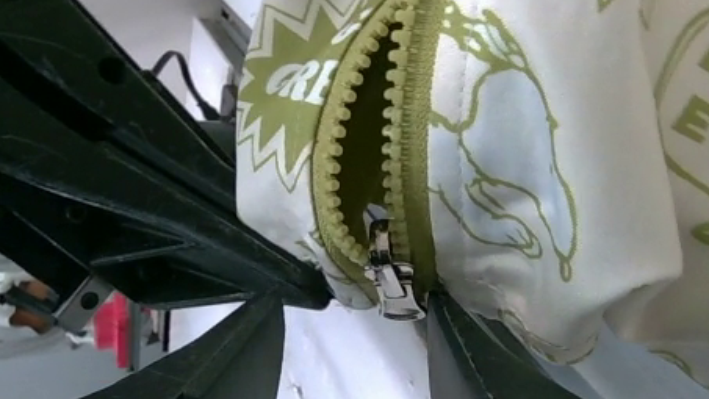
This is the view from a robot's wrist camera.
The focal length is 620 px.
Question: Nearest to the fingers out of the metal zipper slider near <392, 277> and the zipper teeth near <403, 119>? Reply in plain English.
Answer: Go with the metal zipper slider.

